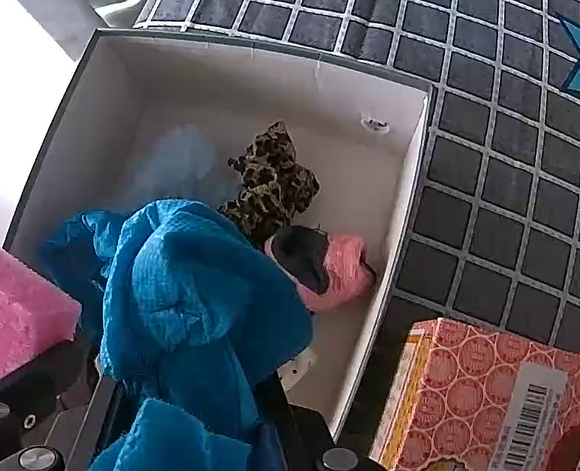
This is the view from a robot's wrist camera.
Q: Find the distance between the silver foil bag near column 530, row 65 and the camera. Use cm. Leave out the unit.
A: Silver foil bag not visible.
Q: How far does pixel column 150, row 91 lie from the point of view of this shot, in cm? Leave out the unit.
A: 31.2
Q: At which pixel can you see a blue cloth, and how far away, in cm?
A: column 193, row 340, 9.4 cm
